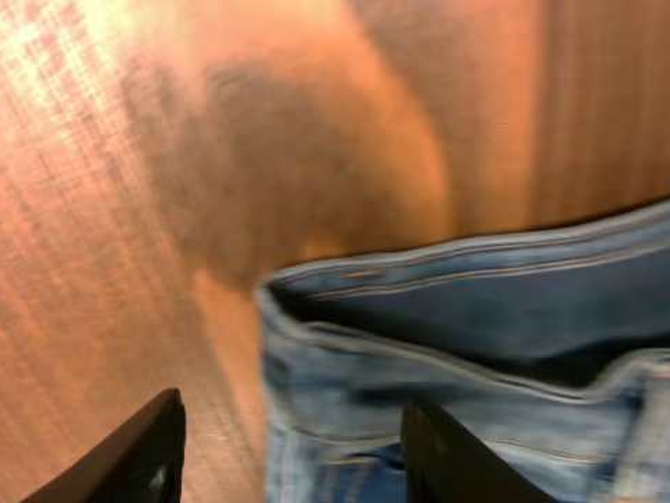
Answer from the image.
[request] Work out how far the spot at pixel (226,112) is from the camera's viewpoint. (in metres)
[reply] It's about 0.109m away.
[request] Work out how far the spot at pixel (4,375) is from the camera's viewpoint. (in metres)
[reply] It's about 0.139m away.
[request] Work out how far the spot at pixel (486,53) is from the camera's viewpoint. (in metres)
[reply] It's about 0.105m away.
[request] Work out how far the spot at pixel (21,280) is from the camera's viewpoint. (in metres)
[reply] It's about 0.126m away.
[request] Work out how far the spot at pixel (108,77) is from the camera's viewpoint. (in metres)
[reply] It's about 0.105m away.
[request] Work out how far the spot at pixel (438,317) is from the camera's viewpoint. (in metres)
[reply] It's about 0.126m away.
